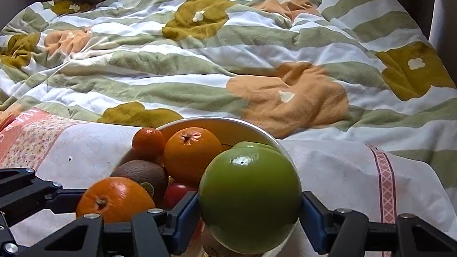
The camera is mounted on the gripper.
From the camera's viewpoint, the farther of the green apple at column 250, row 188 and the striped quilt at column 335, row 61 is the striped quilt.
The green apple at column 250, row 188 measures 4.7 cm across.
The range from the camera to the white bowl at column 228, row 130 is 32.9 cm.
